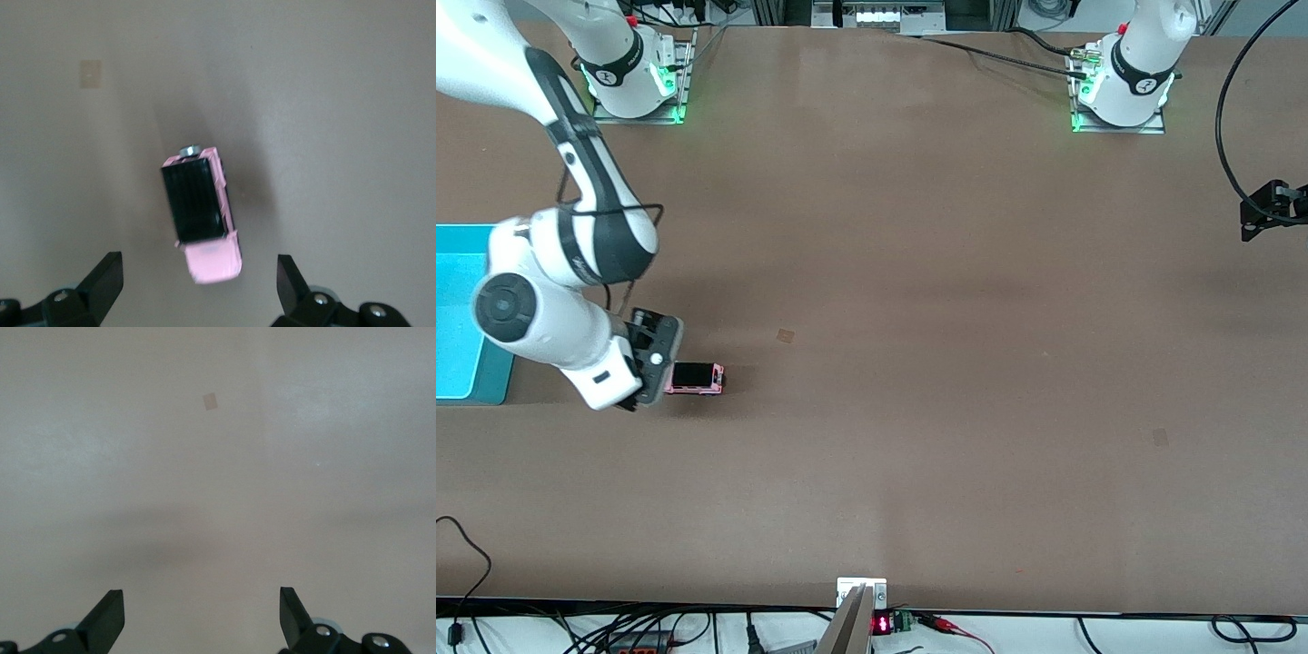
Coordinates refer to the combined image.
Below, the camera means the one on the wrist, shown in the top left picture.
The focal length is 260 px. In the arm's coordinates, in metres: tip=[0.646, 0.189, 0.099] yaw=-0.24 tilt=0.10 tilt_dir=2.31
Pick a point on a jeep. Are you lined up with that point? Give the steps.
Jeep: pixel (198, 205)
Where the gripper would land: (208, 240)
Offset right in the picture ≈ -0.007 m
Offset up in the picture ≈ 0.027 m
Picture right, in the arm's axes = (cos(yaw), sin(yaw)) = (cos(-0.24), sin(-0.24)) = (0.971, -0.238)
Picture up, in the arm's axes = (-sin(yaw), cos(yaw)) = (0.238, 0.971)
Move = offset right * picture right + offset up * picture up = -0.007 * (0.971, -0.238) + 0.027 * (0.238, 0.971) = (0.000, 0.028) m
New position = tip + move = (0.646, 0.189) + (0.000, 0.028) = (0.646, 0.217) m
Length of the move = sqrt(0.000^2 + 0.028^2) = 0.028 m
Lined up (within 0.02 m)? 0.028 >= 0.02, so no
